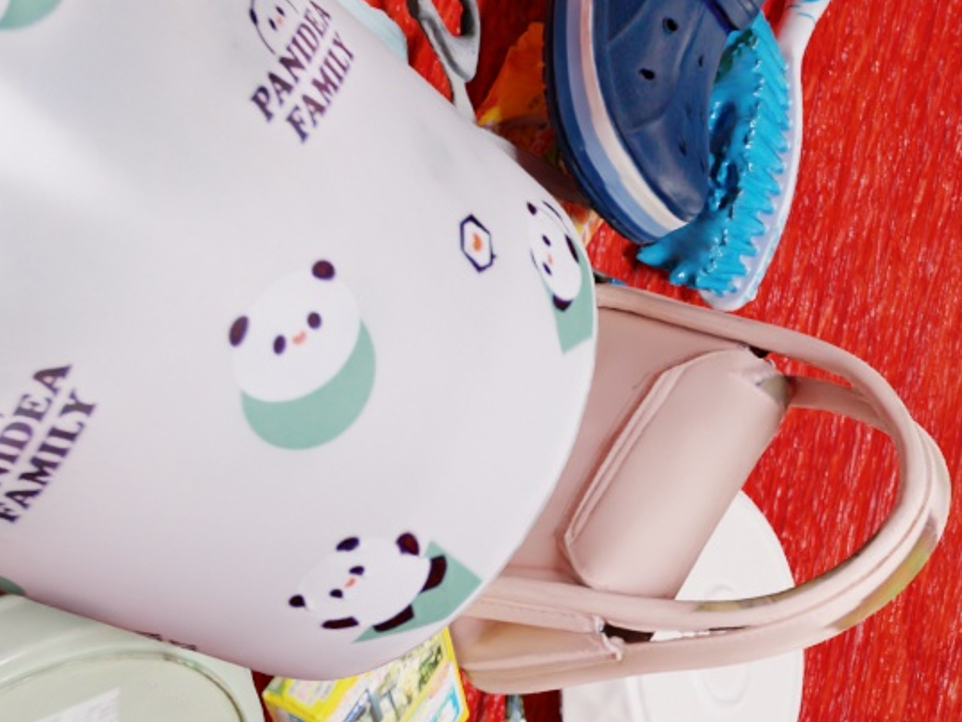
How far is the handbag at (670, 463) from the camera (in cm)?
72.2
